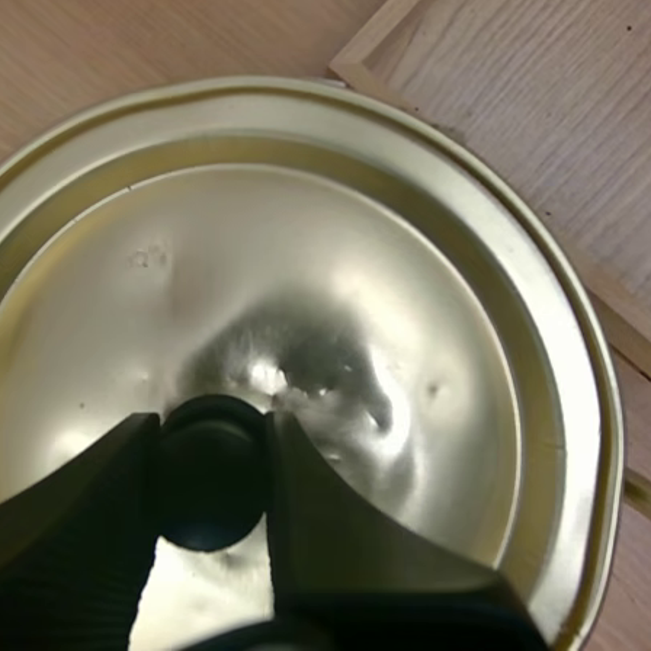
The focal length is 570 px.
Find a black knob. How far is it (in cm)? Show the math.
Location: (215, 464)
Opposite edges: (209, 395), (209, 552)
Size in pixels = 552 - 395 = 157 px
Actual size ≈ 3.3 cm
Depth = focal length * actual size / size in pixels = 570 * 3.3 / 157 = 12.0 cm
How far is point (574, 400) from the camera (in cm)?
12.4
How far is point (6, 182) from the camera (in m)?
0.134
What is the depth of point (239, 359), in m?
0.136
